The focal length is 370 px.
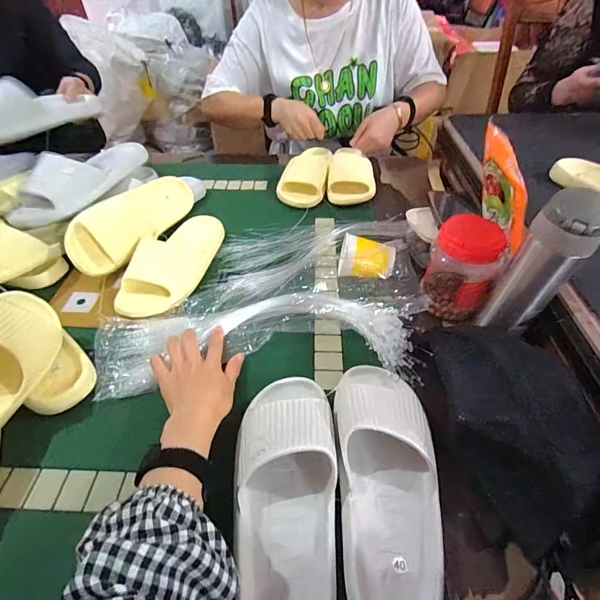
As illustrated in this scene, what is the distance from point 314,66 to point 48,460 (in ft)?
3.117

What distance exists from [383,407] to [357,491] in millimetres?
88

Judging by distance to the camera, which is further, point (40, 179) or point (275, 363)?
point (40, 179)

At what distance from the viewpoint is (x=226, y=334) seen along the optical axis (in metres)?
0.535

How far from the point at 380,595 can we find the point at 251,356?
0.969 ft

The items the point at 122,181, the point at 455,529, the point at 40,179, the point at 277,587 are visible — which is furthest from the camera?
the point at 122,181

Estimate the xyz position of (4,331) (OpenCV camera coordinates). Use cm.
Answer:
(-32.7, 3.5, 41.2)

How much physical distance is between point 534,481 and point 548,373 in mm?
115

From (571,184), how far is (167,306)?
69.1cm

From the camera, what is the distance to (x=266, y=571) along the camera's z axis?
330mm

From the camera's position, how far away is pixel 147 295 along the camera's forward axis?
564 millimetres

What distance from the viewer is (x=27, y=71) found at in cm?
102.4

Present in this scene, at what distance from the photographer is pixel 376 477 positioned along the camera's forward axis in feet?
1.257

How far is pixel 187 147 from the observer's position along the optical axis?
8.104 ft

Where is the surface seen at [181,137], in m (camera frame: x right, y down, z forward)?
(-0.769, -1.053, 2.400)

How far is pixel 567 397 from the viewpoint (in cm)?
38.5

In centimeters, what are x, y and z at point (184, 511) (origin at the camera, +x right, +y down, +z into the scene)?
(-8.8, 16.1, 28.2)

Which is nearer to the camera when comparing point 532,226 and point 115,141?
point 532,226

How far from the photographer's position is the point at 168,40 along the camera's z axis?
7.210 feet

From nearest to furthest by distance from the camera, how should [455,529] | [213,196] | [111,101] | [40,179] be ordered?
1. [455,529]
2. [40,179]
3. [213,196]
4. [111,101]

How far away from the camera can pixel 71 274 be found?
63.7cm

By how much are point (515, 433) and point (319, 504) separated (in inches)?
8.44

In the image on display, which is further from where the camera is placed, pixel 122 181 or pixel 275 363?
pixel 122 181
